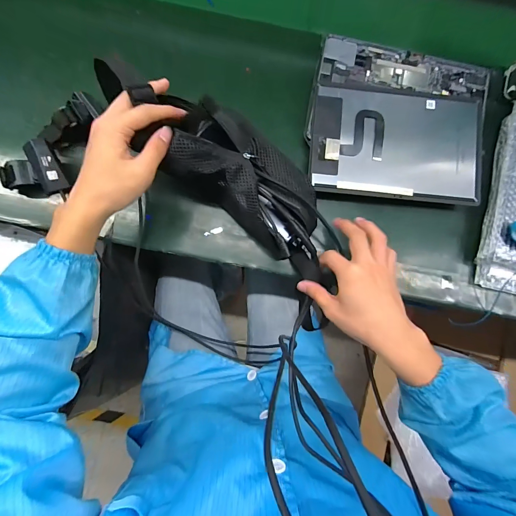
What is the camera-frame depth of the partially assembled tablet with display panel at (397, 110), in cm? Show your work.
Edge pixels: (308, 111), (482, 129)
Physical size parallel to the image plane ≈ 25.6 cm
Apparent size = √((482 - 308)² + (129 - 111)²) = 175 px
Focal length ≈ 290 px
Depth = focal length · physical size / apparent size = 290 · 25.6 / 175 = 42.4 cm
